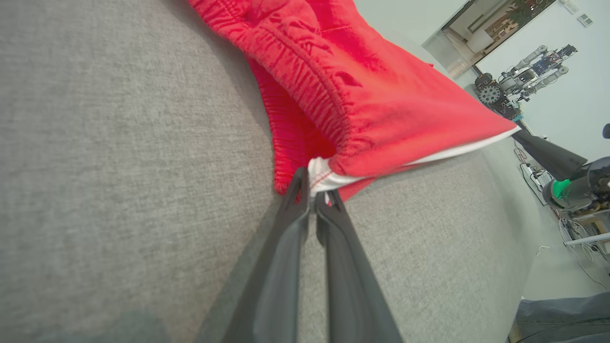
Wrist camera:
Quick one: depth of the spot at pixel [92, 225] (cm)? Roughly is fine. About 6 centimeters.
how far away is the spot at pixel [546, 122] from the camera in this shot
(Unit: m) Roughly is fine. About 2.57 meters.
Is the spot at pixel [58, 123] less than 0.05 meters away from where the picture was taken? No.
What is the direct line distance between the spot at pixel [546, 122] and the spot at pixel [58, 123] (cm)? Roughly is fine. About 386 centimeters.
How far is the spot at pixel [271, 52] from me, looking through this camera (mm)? About 111 millimeters.
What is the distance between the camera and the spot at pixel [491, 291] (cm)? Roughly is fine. About 18 centimeters.
